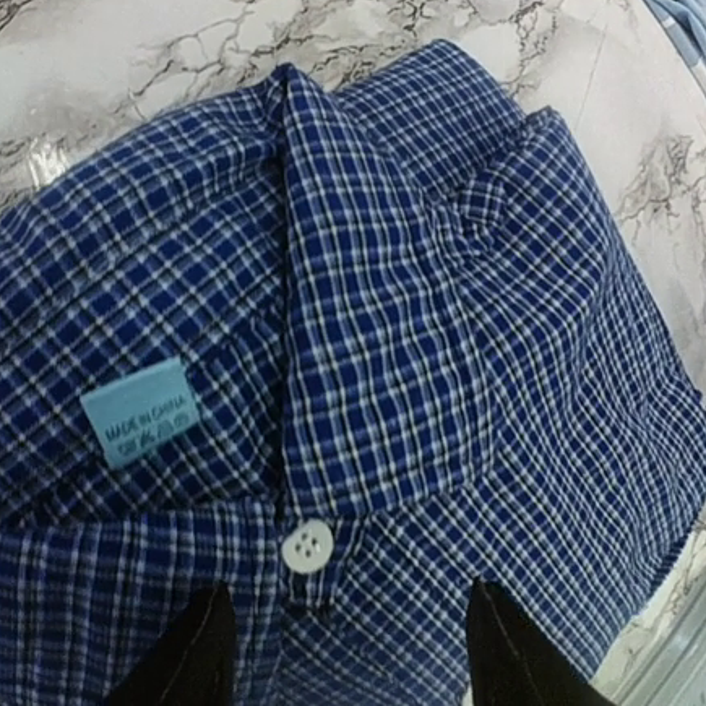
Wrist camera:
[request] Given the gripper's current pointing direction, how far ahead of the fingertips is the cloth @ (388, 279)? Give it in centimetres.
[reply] Moving straight along its axis, the tool tip reaches the level of the cloth @ (388, 279) after 5.3 cm.
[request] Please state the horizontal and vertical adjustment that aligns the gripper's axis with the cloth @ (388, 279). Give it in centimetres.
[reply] Aiming the tool tip at the cloth @ (388, 279) without moving forward requires 0.8 cm right and 4.6 cm up.
